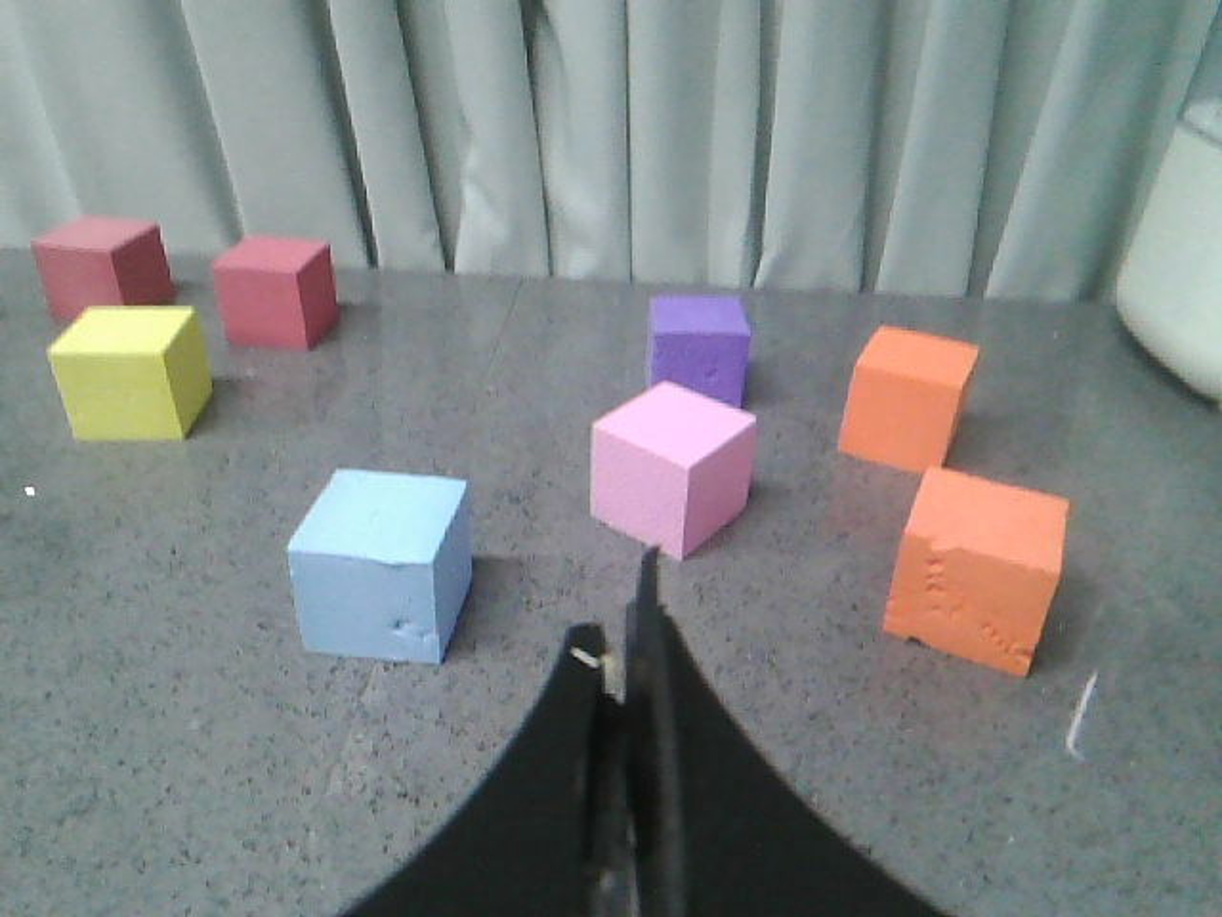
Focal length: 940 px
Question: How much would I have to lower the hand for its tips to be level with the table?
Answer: I'd estimate 0.214 meters.

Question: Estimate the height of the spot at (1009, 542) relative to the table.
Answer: It's 0.060 meters up.

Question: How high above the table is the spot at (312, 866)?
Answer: It's 0.000 meters up.

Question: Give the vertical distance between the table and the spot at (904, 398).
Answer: Its height is 0.047 meters.

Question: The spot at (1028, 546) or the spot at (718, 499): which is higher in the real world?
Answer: It's the spot at (1028, 546).

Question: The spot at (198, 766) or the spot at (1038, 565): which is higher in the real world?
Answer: The spot at (1038, 565) is higher.

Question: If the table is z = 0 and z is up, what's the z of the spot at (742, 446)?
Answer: It's 0.048 meters up.

